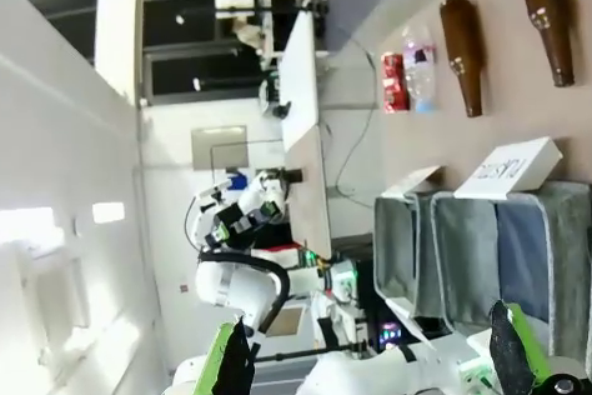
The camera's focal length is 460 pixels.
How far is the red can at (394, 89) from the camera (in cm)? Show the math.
True size ~ 12.8 cm
Opposite edges: (393, 53), (396, 111)
Apparent size = sqrt((396 - 393)**2 + (111 - 53)**2) = 58 px
Depth = focal length * true size / apparent size = 460 * 12.8 / 58 = 101.5 cm
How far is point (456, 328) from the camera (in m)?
0.678
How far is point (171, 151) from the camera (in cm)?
546.3
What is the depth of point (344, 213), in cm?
300.3
